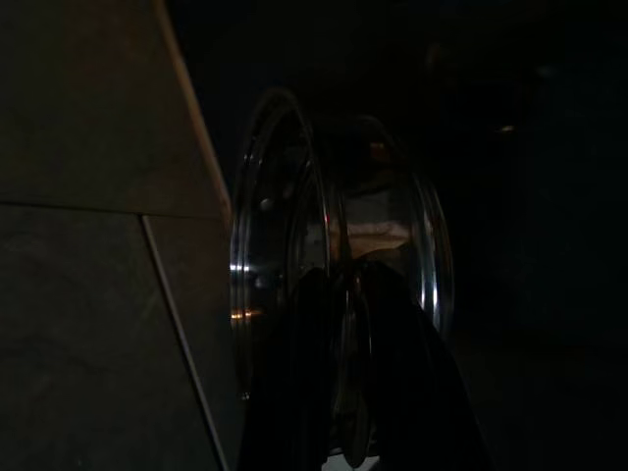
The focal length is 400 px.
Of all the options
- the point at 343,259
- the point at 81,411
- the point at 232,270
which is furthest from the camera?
the point at 81,411

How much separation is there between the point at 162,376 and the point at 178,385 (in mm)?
25

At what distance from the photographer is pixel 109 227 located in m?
0.41

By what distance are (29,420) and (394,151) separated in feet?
1.00

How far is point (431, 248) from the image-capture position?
0.411ft

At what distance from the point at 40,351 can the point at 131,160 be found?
262mm

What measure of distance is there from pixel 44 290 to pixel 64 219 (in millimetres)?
76

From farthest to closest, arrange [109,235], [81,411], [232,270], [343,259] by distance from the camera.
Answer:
[109,235], [81,411], [232,270], [343,259]

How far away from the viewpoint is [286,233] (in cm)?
23.2

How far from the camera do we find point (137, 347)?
0.38 metres

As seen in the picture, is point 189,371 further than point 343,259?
Yes

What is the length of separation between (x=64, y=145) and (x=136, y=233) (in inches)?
4.47

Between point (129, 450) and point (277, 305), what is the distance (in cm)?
22.0

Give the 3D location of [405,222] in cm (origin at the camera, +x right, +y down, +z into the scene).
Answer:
(2.8, -0.3, 12.4)

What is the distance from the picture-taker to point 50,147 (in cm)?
37.4

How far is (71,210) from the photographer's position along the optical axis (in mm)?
368

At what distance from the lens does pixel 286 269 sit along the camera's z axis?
0.774 ft

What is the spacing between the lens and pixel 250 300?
245 millimetres

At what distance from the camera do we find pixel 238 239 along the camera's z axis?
238 mm

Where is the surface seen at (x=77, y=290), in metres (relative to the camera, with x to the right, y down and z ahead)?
(-0.211, 0.052, 0.341)

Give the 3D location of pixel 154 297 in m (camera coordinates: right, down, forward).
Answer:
(-0.180, 0.073, 0.432)

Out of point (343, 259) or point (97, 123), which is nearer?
point (343, 259)

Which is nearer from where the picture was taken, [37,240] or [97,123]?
[37,240]
